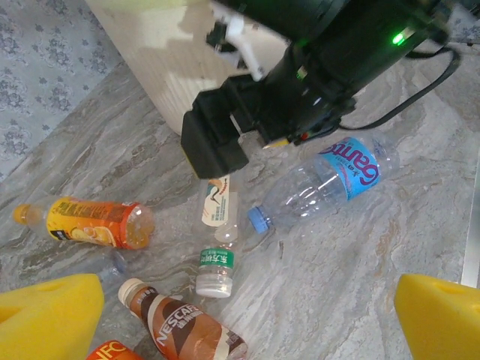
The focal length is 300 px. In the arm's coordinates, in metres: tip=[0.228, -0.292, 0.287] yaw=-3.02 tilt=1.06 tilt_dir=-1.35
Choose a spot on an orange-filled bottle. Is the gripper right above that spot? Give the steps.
Orange-filled bottle: at (124, 225)
Spot straight below the gripper: (294, 354)
Error right in the picture ≈ -0.191 m
Error up in the picture ≈ 0.133 m
Picture right, in the arm's axes = (cos(yaw), sin(yaw)) = (cos(-3.02), sin(-3.02)) = (-0.993, -0.121)
Picture up, in the arm's axes = (-sin(yaw), cos(yaw)) = (0.121, -0.993)
Move = error right · picture right + error up · picture up = -0.191 · (-0.993, -0.121) + 0.133 · (0.121, -0.993) = (0.206, -0.109) m
Target = tip + move = (0.228, -0.292) + (0.206, -0.109) = (0.434, -0.401) m
Distance to move = √(0.206² + (-0.109)²) = 0.233 m
Lined up (within 0.02 m)? 0.233 ≥ 0.02, so no
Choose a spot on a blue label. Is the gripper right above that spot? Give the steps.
Blue label: at (352, 160)
Spot straight below the gripper: (294, 354)
Error right in the picture ≈ 0.090 m
Error up in the picture ≈ 0.190 m
Picture right, in the arm's axes = (cos(yaw), sin(yaw)) = (cos(-3.02), sin(-3.02)) = (-0.993, -0.121)
Picture up, in the arm's axes = (-sin(yaw), cos(yaw)) = (0.121, -0.993)
Move = error right · picture right + error up · picture up = 0.090 · (-0.993, -0.121) + 0.190 · (0.121, -0.993) = (-0.066, -0.200) m
Target = tip + move = (0.228, -0.292) + (-0.066, -0.200) = (0.162, -0.492) m
Distance to move = √((-0.066)² + (-0.200)²) = 0.211 m
Lined up (within 0.02 m)? 0.211 ≥ 0.02, so no
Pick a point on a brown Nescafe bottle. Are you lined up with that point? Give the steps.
Brown Nescafe bottle: at (185, 334)
Spot straight below the gripper: (294, 354)
Error right in the picture ≈ -0.099 m
Error up in the picture ≈ 0.013 m
Picture right, in the arm's axes = (cos(yaw), sin(yaw)) = (cos(-3.02), sin(-3.02)) = (-0.993, -0.121)
Picture up, in the arm's axes = (-sin(yaw), cos(yaw)) = (0.121, -0.993)
Move = error right · picture right + error up · picture up = -0.099 · (-0.993, -0.121) + 0.013 · (0.121, -0.993) = (0.100, -0.001) m
Target = tip + move = (0.228, -0.292) + (0.100, -0.001) = (0.328, -0.293) m
Distance to move = √(0.100² + (-0.001)²) = 0.100 m
Lined up (within 0.02 m)? 0.100 ≥ 0.02, so no
